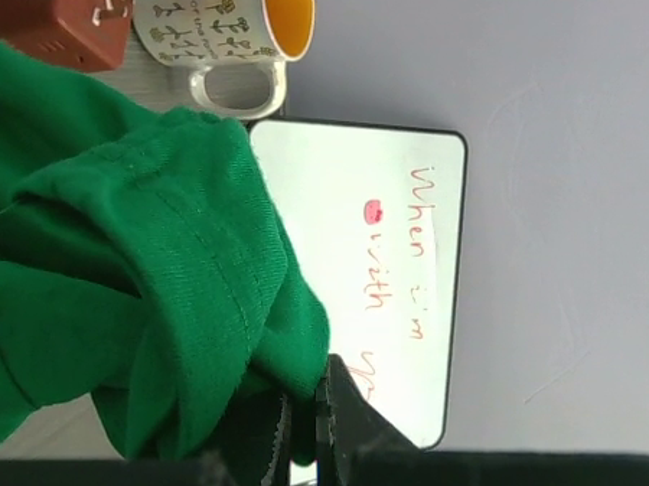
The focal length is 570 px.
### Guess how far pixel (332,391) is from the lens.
Its depth is about 10.7 cm.

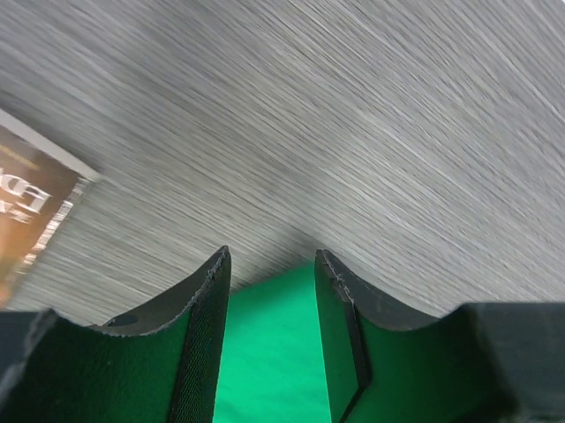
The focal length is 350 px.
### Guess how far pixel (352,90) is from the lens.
Its depth is about 18.2 cm.

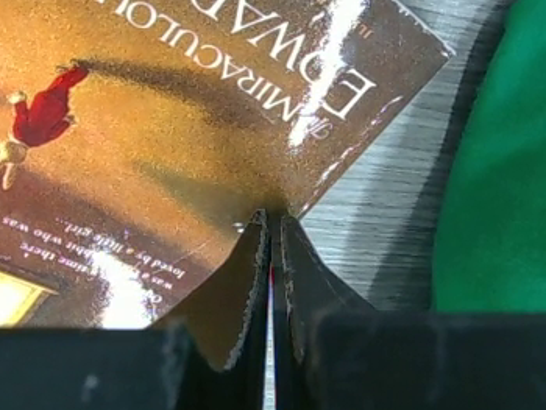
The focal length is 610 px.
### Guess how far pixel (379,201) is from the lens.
Its depth is about 17.1 cm.

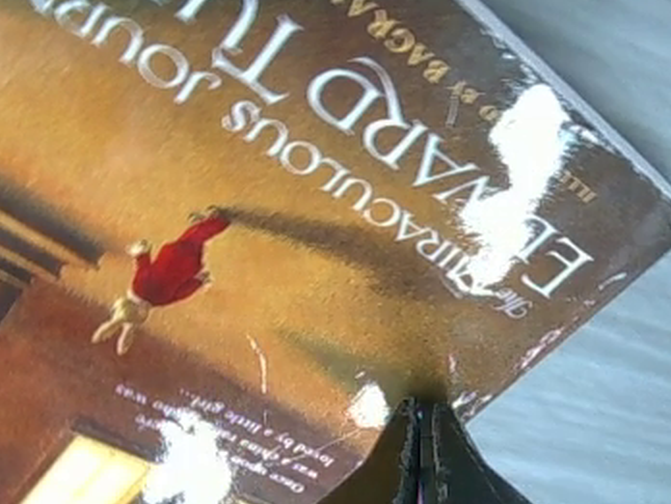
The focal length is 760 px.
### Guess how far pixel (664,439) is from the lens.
Its depth is about 16.6 cm.

